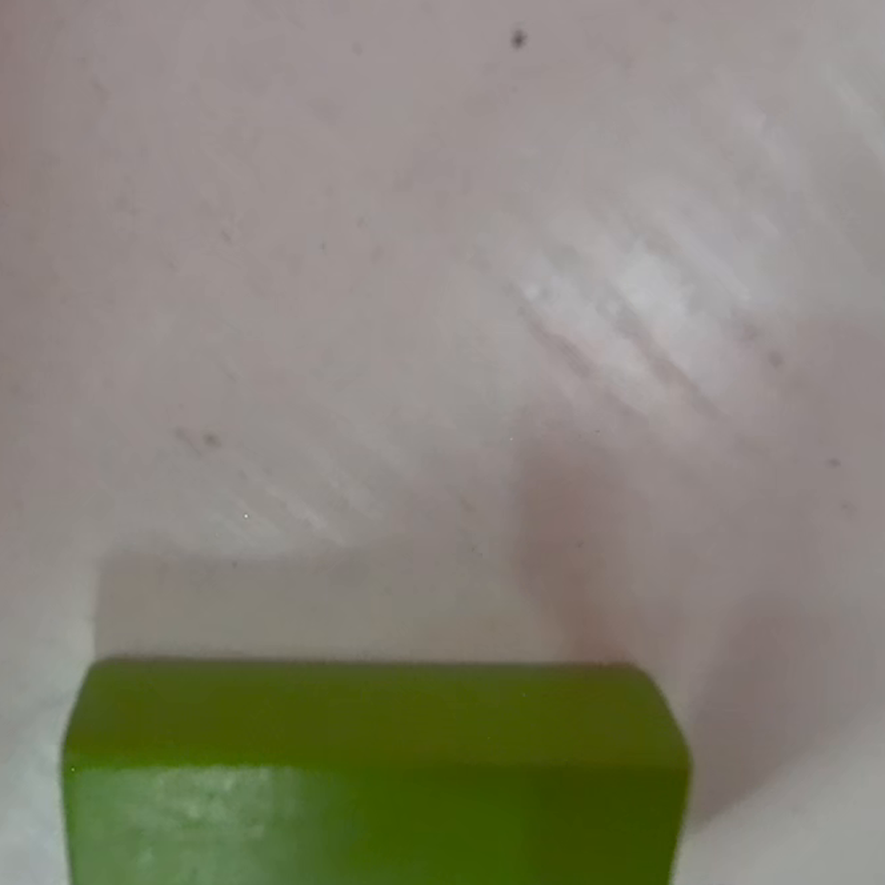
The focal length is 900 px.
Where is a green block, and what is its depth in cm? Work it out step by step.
Position in the image: (331, 827)
Edge pixels: (66, 822), (679, 831)
Size in the image = √((679 - 66)² + (831 - 822)²) = 613 px
Real size ≈ 6.0 cm
Distance = focal length × real size / size in the image = 900 × 6.0 / 613 = 8.8 cm
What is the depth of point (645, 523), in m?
0.092
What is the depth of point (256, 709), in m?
0.090
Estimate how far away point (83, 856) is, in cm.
8.8
